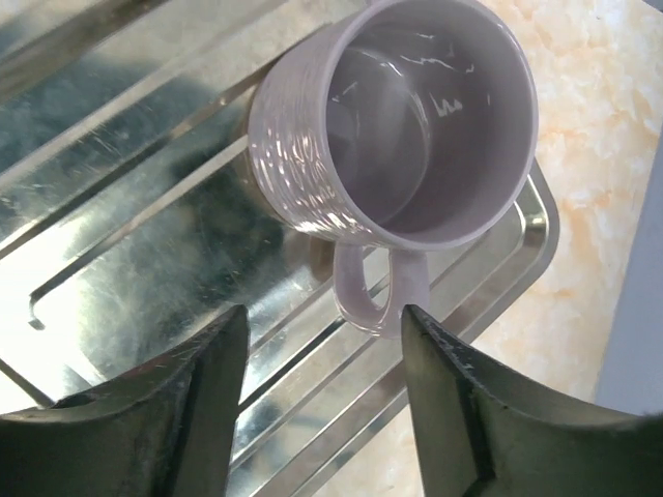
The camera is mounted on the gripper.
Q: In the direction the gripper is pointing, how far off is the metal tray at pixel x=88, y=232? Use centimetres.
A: About 5 centimetres
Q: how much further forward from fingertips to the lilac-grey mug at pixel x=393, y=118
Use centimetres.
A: About 13 centimetres
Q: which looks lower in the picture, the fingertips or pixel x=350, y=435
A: Pixel x=350, y=435
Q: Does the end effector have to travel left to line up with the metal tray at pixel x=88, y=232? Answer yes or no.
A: Yes
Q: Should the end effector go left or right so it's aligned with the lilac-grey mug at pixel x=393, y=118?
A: Right
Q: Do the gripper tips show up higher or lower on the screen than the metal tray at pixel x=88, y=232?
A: Lower
